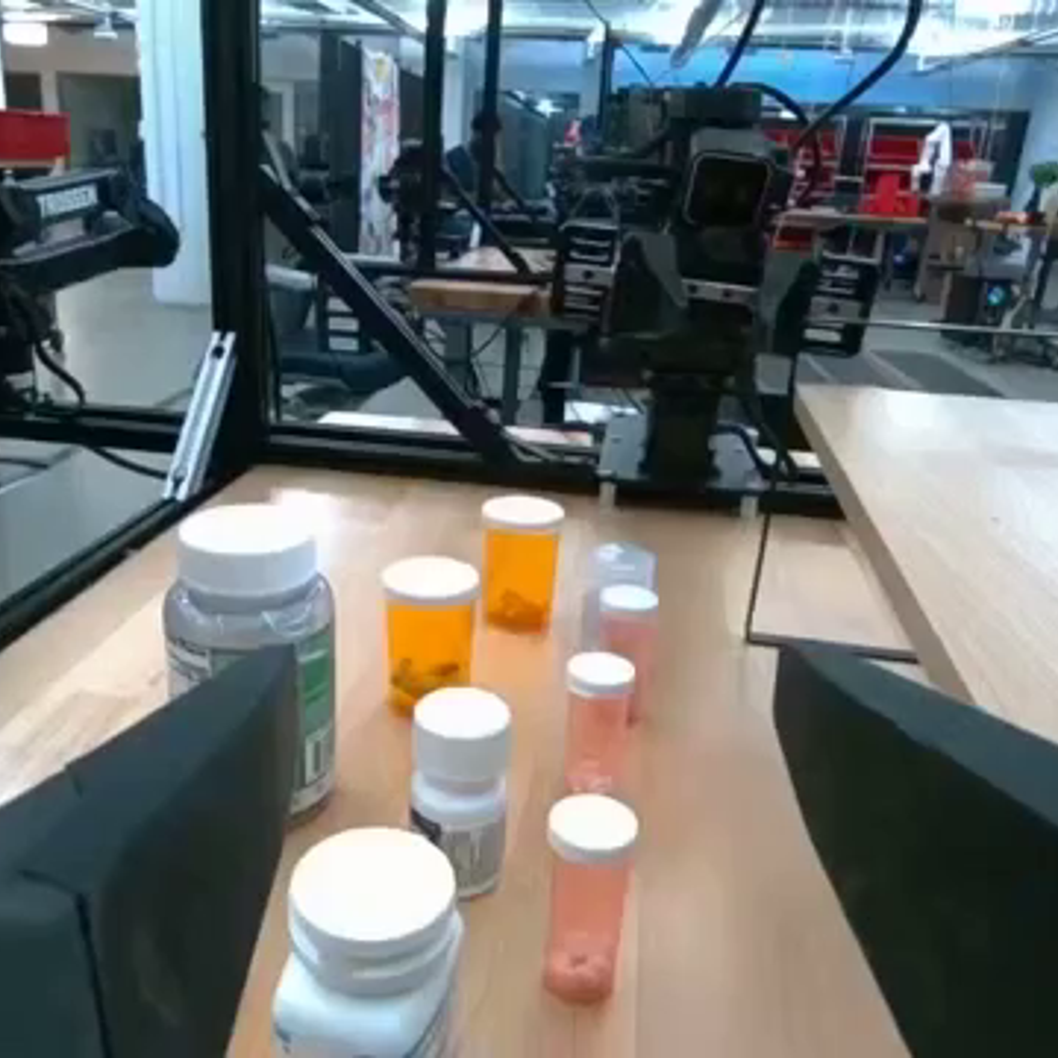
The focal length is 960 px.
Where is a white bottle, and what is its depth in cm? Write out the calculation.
Pixel: (374, 927)
Edges: (292, 943), (459, 943)
Apparent size = 459 - 292 = 167 px
Actual size ≈ 3.9 cm
Distance from the camera = focal length * actual size / apparent size = 960 * 3.9 / 167 = 22.4 cm
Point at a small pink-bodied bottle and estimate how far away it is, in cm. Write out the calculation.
Pixel: (592, 821)
Edges: (550, 897), (624, 900)
Apparent size = sqrt((624 - 550)^2 + (900 - 897)^2) = 74 px
Actual size ≈ 2.1 cm
Distance from the camera = focal length * actual size / apparent size = 960 * 2.1 / 74 = 27.2 cm
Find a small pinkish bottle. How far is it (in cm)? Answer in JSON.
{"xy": [630, 603], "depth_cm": 42.4}
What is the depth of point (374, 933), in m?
0.20
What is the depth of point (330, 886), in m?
0.21
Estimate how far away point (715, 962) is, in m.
0.31
